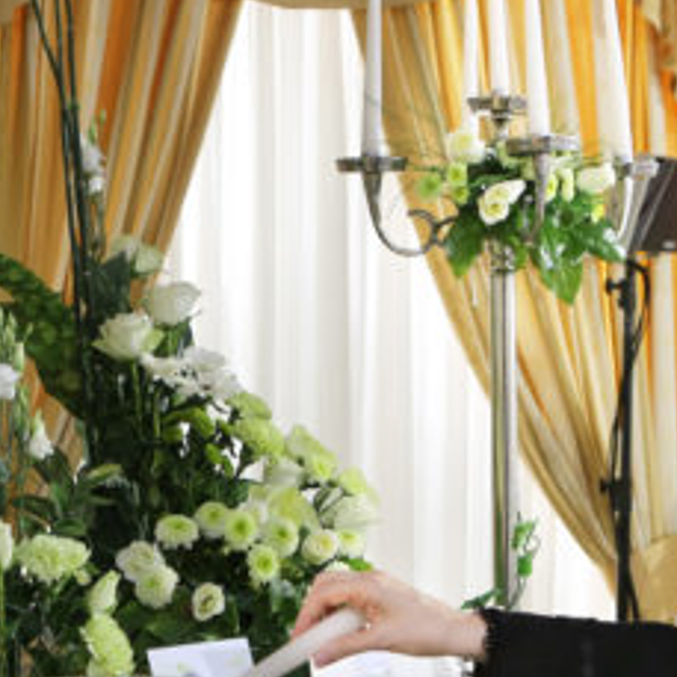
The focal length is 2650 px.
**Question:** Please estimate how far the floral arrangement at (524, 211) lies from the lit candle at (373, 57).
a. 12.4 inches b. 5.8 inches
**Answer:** a. 12.4 inches

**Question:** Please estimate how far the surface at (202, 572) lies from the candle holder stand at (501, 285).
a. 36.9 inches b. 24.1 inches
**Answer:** b. 24.1 inches

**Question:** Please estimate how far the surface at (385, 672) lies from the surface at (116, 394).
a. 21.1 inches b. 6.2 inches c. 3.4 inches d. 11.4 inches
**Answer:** a. 21.1 inches

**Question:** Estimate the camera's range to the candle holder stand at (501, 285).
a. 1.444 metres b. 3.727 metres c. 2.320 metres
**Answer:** b. 3.727 metres

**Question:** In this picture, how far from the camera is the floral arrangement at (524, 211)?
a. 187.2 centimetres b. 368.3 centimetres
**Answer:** b. 368.3 centimetres

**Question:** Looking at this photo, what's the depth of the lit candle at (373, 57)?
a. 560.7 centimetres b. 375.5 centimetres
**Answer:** b. 375.5 centimetres

